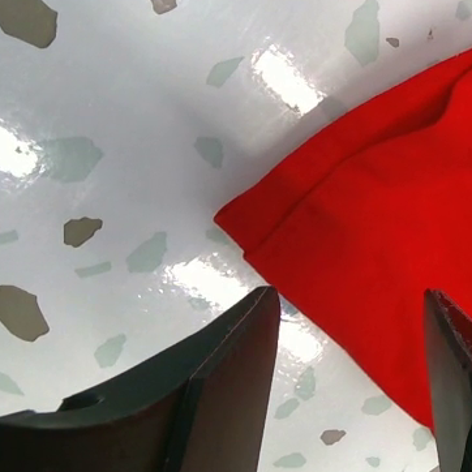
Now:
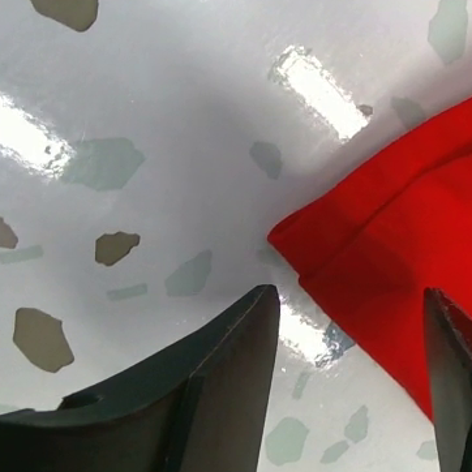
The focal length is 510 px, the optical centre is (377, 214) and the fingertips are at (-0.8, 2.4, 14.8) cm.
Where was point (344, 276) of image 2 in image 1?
[283, 251]
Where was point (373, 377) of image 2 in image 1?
[316, 340]
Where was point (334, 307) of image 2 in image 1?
[276, 278]
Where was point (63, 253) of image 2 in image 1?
[35, 237]
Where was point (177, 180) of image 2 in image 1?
[133, 172]
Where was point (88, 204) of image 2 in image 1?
[55, 194]
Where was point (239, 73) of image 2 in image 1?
[181, 79]
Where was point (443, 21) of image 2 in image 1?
[358, 29]
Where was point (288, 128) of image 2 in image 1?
[227, 124]
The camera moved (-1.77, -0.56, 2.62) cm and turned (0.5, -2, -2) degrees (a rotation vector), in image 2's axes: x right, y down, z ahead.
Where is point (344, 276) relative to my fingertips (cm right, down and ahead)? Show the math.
Same point in image 1: (283, 251)
Lens distortion: small
Without the rotation = (283, 251) rotated by (-0.5, 2, 2) degrees = (300, 252)
Parallax in x = 300 - 344 = -44 px
Pixels from centre = 300 - 377 = -77 px
Depth = (focal length * move right - pixels from centre * move ahead) / parallax = (510 * (-1.77) - (-77) * 2.62) / (-44) = (-902.7 - (-201.74)) / (-44) = -700.96 / (-44) = 15.9 cm
Right of the camera = (x - centre x) * depth / focal length = (344 - 377) * 15.9 / 510 = -1.0 cm
Down from the camera = (y - centre y) * depth / focal length = (276 - 214) * 15.9 / 510 = 1.9 cm
From the fingertips = (right, down, depth) - fingertips = (-1.0, 1.9, 15.9) - (-0.8, 2.4, 14.8) = (-0.2, -0.5, 1.1) cm
Would closing now pinch that exact spot? maybe
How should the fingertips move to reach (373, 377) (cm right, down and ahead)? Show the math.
Same point in image 1: (316, 340)
Lens distortion: small
Without the rotation = (316, 340) rotated by (-0.5, 2, 2) degrees = (329, 342)
Parallax in x = 329 - 373 = -44 px
Pixels from centre = 329 - 377 = -48 px
Depth = (focal length * move right - pixels from centre * move ahead) / parallax = (510 * (-1.77) - (-48) * 2.62) / (-44) = (-902.7 - (-125.76)) / (-44) = -776.94 / (-44) = 17.7 cm
Right of the camera = (x - centre x) * depth / focal length = (373 - 377) * 17.7 / 510 = -0.1 cm
Down from the camera = (y - centre y) * depth / focal length = (377 - 214) * 17.7 / 510 = 5.7 cm
From the fingertips = (right, down, depth) - fingertips = (-0.1, 5.7, 17.7) - (-0.8, 2.4, 14.8) = (0.7, 3.3, 2.9) cm
Would closing now pinch that exact spot? no
